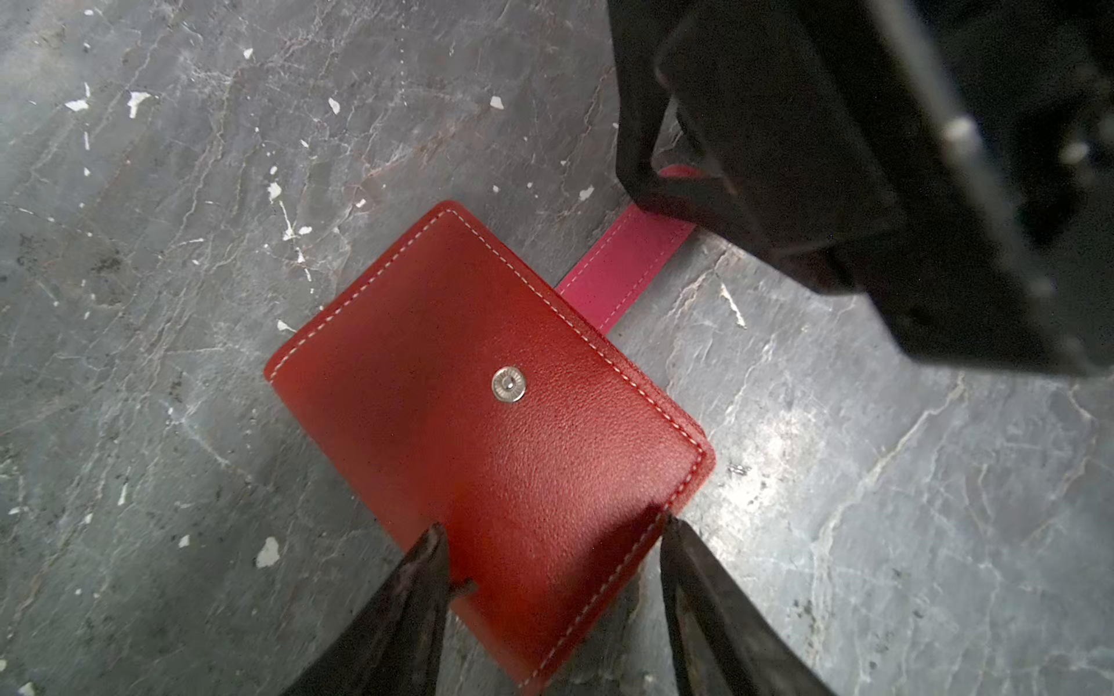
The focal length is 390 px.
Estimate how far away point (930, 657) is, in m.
0.103
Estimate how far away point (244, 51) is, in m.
0.154
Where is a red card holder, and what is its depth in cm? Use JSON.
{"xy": [551, 479], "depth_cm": 9.9}
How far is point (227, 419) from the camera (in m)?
0.124
